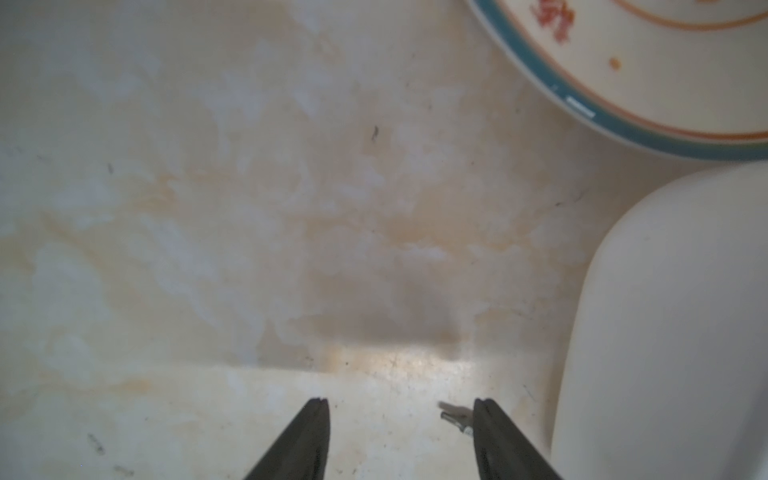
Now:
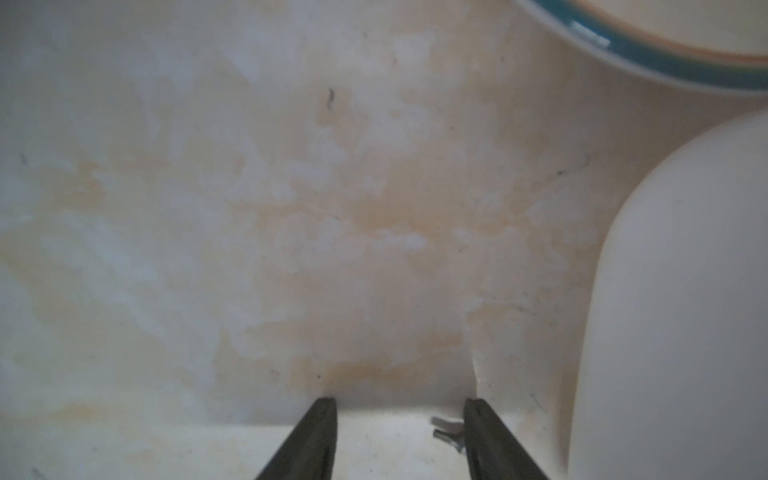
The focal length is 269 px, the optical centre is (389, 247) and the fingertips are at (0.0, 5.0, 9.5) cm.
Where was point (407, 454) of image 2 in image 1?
[417, 432]
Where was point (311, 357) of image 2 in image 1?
[341, 347]
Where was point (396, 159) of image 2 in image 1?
[426, 185]
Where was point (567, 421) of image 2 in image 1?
[553, 409]
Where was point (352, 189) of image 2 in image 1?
[387, 208]
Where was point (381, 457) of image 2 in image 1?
[394, 434]
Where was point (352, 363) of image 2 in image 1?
[376, 353]
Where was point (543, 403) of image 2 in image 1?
[534, 393]
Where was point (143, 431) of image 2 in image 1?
[189, 403]
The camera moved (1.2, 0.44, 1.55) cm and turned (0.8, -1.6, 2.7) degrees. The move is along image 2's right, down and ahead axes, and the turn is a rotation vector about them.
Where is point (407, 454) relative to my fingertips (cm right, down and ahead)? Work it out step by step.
Match in image 1: (417, 432)
Lens distortion: small
With the camera's turn undone = (417, 432) rotated by (-0.8, 1.6, -2.7) degrees = (434, 437)
Shift in x = 434 - 407 = 27 px
Pixels from centre = 434 - 389 = 45 px
Depth = (focal length * move right - pixels from centre * move ahead) / shift = (269 * 1.2 - 45 * 1.55) / 27 = (322.8 - 69.75) / 27 = 253.05 / 27 = 9.4 cm
Right of the camera ≈ 0.6 cm
Down from the camera ≈ 6.7 cm
Offset = (right, down, depth) - fingertips = (0.6, 6.7, 9.4) - (0.0, 5.0, 9.5) = (0.6, 1.7, -0.1) cm
Would the fingertips close on that exact spot? maybe
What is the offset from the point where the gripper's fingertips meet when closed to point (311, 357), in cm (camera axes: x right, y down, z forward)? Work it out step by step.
Match in image 1: (341, 347)
Lens distortion: small
With the camera's turn undone = (341, 347) rotated by (-0.8, 1.6, -2.7) degrees = (353, 353)
Shift in x = 353 - 311 = 42 px
Pixels from centre = 353 - 389 = -36 px
Depth = (focal length * move right - pixels from centre * move ahead) / shift = (269 * 1.2 - (-36) * 1.55) / 42 = (322.8 - (-55.8)) / 42 = 378.6 / 42 = 9.0 cm
Right of the camera ≈ -2.6 cm
Down from the camera ≈ 3.5 cm
Offset = (right, down, depth) - fingertips = (-2.6, 3.5, 9.0) - (0.0, 5.0, 9.5) = (-2.6, -1.5, -0.5) cm
Would the fingertips close on that exact spot? maybe
